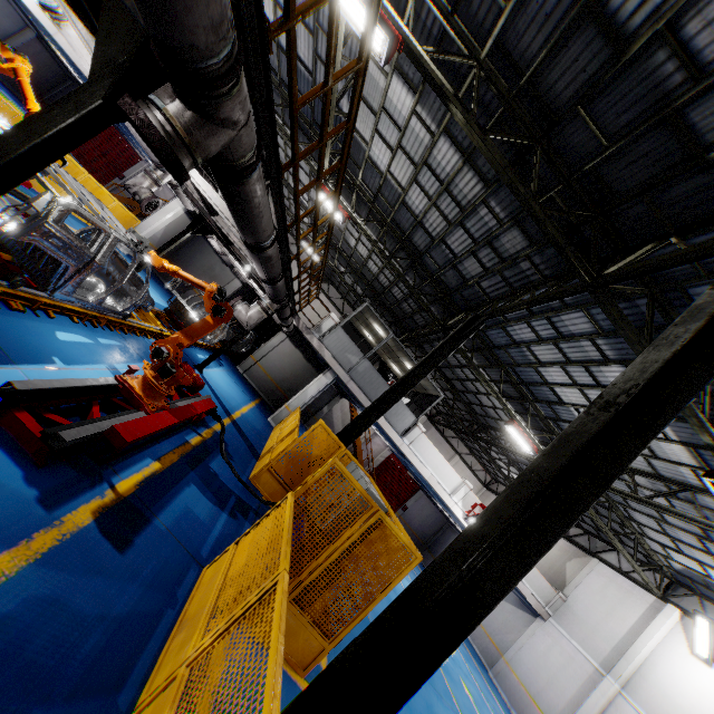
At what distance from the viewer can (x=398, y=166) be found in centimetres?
1141

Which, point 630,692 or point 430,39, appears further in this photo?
point 630,692

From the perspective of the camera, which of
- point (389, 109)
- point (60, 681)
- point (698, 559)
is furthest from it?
point (698, 559)

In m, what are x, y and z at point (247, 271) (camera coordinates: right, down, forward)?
(-3.87, -3.01, 12.57)

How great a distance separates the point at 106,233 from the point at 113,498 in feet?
12.7

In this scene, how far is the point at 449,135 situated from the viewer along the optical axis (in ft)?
28.8

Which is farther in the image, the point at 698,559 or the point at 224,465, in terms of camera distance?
the point at 698,559

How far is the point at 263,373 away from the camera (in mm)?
20312

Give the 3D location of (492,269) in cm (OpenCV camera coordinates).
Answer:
(422, -273, 1111)

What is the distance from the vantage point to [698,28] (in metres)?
4.48

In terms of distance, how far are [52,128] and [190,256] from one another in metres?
19.5

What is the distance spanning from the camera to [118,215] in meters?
14.8

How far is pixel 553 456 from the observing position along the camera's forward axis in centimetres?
335

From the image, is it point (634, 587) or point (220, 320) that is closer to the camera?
point (220, 320)

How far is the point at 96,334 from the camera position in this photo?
7.25 metres

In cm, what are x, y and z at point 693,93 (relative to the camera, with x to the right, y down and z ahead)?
(463, -363, 491)

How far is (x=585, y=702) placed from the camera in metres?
14.2

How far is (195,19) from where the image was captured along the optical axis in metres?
1.82

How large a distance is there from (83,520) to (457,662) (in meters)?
15.7

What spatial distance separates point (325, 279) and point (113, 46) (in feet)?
88.8

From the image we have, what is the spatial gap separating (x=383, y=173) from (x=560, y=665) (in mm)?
22135

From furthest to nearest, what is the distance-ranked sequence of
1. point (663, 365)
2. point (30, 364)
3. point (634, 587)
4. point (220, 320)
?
point (634, 587) → point (220, 320) → point (30, 364) → point (663, 365)

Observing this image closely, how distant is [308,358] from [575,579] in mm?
18456
